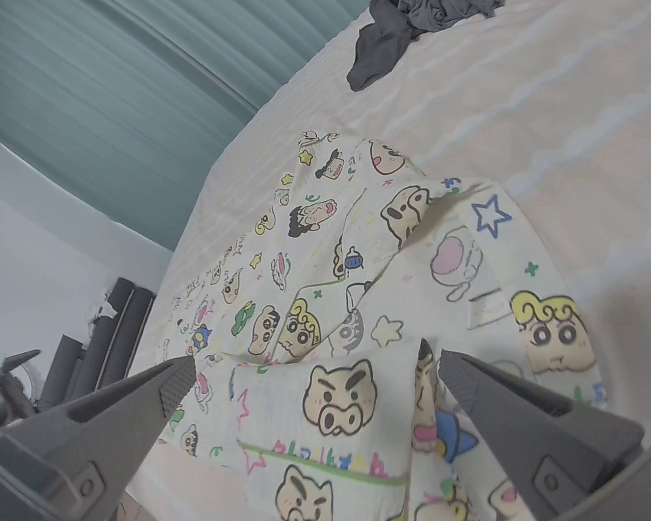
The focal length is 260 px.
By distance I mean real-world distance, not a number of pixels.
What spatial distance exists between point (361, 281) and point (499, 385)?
0.14 m

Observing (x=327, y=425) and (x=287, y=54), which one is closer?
(x=327, y=425)

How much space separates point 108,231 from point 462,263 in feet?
8.50

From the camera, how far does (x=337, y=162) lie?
0.923 feet

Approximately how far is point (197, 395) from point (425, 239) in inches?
11.06

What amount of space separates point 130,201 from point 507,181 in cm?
241.9

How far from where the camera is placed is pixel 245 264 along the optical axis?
0.37m

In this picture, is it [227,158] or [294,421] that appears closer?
[294,421]

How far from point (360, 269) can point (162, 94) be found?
5.757 ft

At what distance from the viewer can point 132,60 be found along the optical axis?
1008 mm

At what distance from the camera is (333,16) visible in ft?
3.30

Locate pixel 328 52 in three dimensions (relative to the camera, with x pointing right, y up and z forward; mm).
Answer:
(18, 743, 761)

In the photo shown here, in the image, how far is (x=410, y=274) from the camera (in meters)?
0.17

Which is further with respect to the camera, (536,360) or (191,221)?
(191,221)

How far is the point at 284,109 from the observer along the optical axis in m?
0.74

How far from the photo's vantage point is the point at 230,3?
0.89 meters

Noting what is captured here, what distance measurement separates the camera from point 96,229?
1728 mm

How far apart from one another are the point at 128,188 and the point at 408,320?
7.537 ft

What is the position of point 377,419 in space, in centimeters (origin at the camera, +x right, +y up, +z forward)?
(2.4, -7.3, 11.0)

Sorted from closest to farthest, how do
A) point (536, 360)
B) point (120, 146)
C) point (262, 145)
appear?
point (536, 360) < point (262, 145) < point (120, 146)

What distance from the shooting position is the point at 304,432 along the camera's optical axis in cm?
12.8

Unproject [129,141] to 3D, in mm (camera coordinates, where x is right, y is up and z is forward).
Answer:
(-1368, 799, 1399)

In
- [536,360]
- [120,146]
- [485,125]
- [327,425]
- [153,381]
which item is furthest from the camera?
[120,146]
